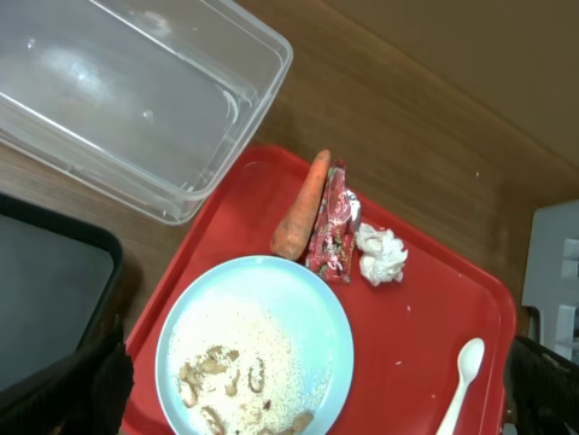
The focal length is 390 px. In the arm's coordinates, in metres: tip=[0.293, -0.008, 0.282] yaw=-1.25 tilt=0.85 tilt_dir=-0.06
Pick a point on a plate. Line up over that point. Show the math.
Plate: pixel (264, 279)
Spot straight below the gripper: (190, 349)
Gap right in the image ≈ 0.063 m
Gap up in the image ≈ 0.067 m
Image right, in the arm's axes = (cos(yaw), sin(yaw)) = (cos(-1.25), sin(-1.25)) = (0.315, -0.949)
Image up, in the arm's axes = (-sin(yaw), cos(yaw)) = (0.949, 0.315)
Move = gap right × image right + gap up × image up = 0.063 × (0.315, -0.949) + 0.067 × (0.949, 0.315) = (0.083, -0.039) m
Goal = tip + move = (0.293, -0.008) + (0.083, -0.039) = (0.376, -0.047) m
Length of the move = √(0.083² + (-0.039)²) = 0.092 m
Lined up already (within 0.02 m)? 0.092 ≥ 0.02, so no
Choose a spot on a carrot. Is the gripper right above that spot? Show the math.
Carrot: pixel (291, 236)
Spot straight below the gripper: (190, 349)
Gap right in the image ≈ 0.081 m
Gap up in the image ≈ 0.107 m
Image right, in the arm's axes = (cos(yaw), sin(yaw)) = (cos(-1.25), sin(-1.25)) = (0.315, -0.949)
Image up, in the arm's axes = (-sin(yaw), cos(yaw)) = (0.949, 0.315)
Move = gap right × image right + gap up × image up = 0.081 × (0.315, -0.949) + 0.107 × (0.949, 0.315) = (0.127, -0.043) m
Goal = tip + move = (0.293, -0.008) + (0.127, -0.043) = (0.420, -0.051) m
Length of the move = √(0.127² + (-0.043)²) = 0.134 m
Lined up (within 0.02 m)? 0.134 ≥ 0.02, so no
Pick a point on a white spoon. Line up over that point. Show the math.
White spoon: pixel (471, 354)
Spot straight below the gripper: (190, 349)
Gap right in the image ≈ 0.318 m
Gap up in the image ≈ -0.003 m
Image right, in the arm's axes = (cos(yaw), sin(yaw)) = (cos(-1.25), sin(-1.25)) = (0.315, -0.949)
Image up, in the arm's axes = (-sin(yaw), cos(yaw)) = (0.949, 0.315)
Move = gap right × image right + gap up × image up = 0.318 × (0.315, -0.949) + (-0.003) × (0.949, 0.315) = (0.097, -0.303) m
Goal = tip + move = (0.293, -0.008) + (0.097, -0.303) = (0.390, -0.311) m
Length of the move = √(0.097² + (-0.303)²) = 0.318 m
Lined up already (within 0.02 m)? 0.318 ≥ 0.02, so no
